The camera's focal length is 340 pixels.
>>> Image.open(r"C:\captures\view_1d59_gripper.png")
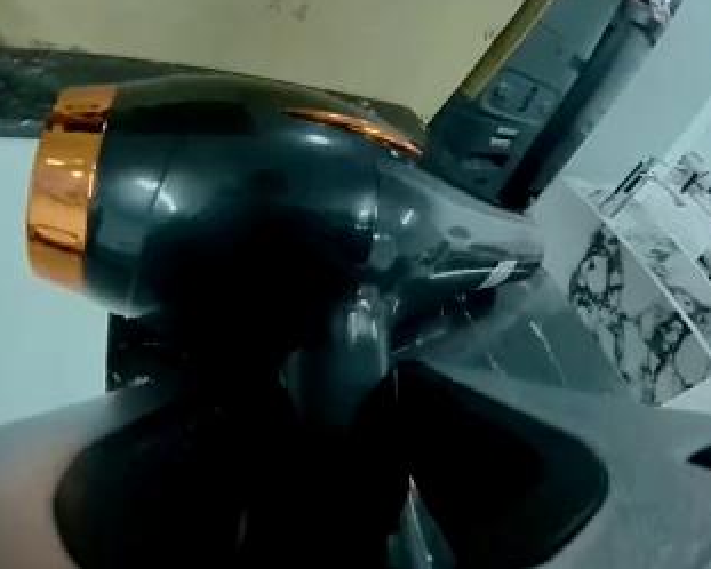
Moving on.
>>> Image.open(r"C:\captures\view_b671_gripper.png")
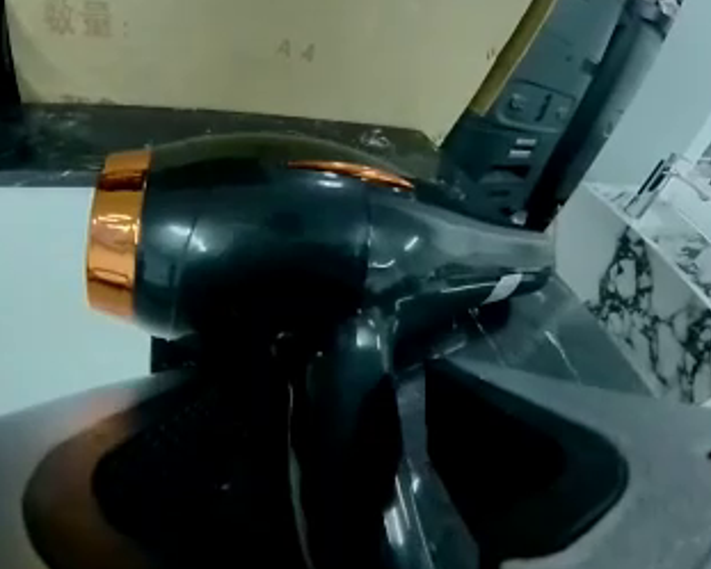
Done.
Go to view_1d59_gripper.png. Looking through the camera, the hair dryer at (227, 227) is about seven centimetres away.
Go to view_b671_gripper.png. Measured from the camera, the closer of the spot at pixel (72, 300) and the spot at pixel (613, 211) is the spot at pixel (72, 300).
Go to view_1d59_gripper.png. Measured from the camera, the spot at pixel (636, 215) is sixty-nine centimetres away.
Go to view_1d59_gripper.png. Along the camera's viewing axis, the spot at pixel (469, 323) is nineteen centimetres out.
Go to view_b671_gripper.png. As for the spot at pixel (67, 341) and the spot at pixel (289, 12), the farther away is the spot at pixel (289, 12).
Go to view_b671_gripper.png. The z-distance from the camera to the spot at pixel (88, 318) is fifteen centimetres.
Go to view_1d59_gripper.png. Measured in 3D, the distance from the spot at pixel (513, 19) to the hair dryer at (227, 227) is forty-four centimetres.
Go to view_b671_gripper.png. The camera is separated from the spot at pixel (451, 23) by twenty-eight centimetres.
